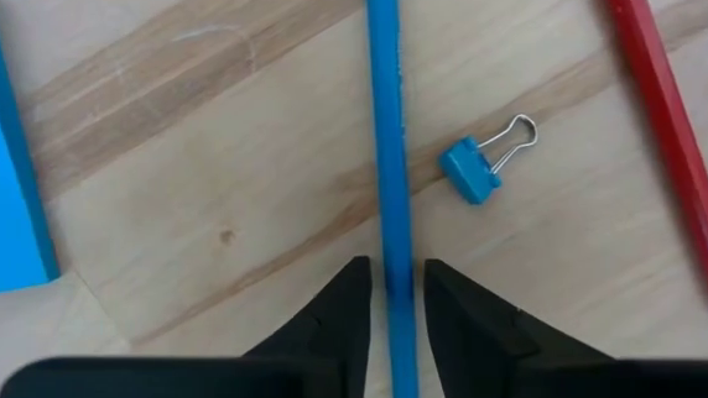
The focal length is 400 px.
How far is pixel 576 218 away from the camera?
0.341 feet

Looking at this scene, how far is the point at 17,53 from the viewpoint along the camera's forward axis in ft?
0.322

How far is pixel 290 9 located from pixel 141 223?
0.220ft

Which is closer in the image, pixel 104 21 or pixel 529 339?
pixel 529 339

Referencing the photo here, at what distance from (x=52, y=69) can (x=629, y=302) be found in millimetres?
162

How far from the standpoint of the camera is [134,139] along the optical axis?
0.334 ft

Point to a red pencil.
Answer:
(673, 155)

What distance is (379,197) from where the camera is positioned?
10.3cm

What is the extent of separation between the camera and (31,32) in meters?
0.097

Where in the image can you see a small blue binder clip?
[477,167]

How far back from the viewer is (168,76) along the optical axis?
0.324 ft

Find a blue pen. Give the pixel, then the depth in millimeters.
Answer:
(389, 142), 98 millimeters

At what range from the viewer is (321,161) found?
0.102 m

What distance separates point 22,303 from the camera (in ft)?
0.368

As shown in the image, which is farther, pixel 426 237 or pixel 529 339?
pixel 426 237

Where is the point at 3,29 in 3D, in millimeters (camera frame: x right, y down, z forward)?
(-85, -41, 97)

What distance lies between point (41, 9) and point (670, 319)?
181 millimetres

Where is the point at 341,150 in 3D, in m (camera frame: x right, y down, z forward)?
(-0.003, -0.012, 0.101)

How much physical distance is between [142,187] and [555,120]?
0.106 meters
